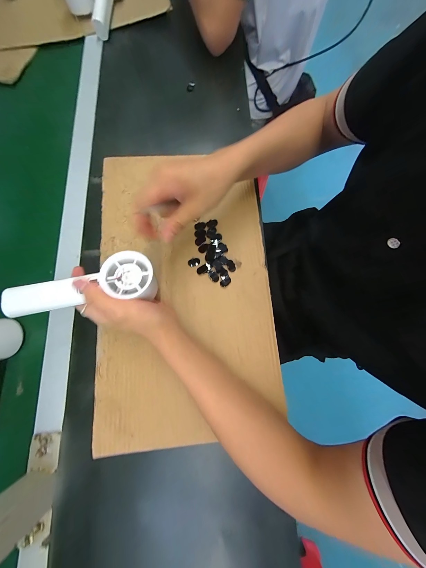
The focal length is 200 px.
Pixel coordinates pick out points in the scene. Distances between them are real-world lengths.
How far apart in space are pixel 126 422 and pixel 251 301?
0.795 ft

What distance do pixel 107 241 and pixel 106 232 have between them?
1.6 cm

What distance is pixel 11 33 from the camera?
0.414 metres

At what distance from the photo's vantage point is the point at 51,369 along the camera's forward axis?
27.9 centimetres

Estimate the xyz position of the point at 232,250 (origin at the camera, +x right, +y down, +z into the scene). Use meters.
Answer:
(0.033, -0.056, 0.333)

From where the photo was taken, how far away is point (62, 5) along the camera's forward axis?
43.8 cm

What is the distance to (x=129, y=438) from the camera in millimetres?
265

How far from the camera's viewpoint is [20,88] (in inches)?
16.37

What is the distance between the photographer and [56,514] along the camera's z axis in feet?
0.802

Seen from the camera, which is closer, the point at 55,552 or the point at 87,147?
the point at 55,552

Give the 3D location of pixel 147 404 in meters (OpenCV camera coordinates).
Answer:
(-0.090, 0.165, 0.275)

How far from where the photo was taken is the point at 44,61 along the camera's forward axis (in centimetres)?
41.7

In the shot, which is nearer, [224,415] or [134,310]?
[134,310]

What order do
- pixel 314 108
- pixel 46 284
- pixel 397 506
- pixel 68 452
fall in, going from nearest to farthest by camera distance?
1. pixel 397 506
2. pixel 46 284
3. pixel 68 452
4. pixel 314 108

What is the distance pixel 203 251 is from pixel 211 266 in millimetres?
29

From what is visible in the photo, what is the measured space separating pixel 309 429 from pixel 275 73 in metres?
0.818

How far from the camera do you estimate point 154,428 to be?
26.7 centimetres

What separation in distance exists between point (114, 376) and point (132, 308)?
0.447 ft

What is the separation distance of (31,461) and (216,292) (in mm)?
327

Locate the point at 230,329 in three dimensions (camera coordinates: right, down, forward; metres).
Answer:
(0.026, 0.069, 0.299)

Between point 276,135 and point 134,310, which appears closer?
point 134,310

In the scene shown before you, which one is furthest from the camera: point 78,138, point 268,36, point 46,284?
point 268,36

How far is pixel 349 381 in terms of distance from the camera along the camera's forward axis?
0.345 meters
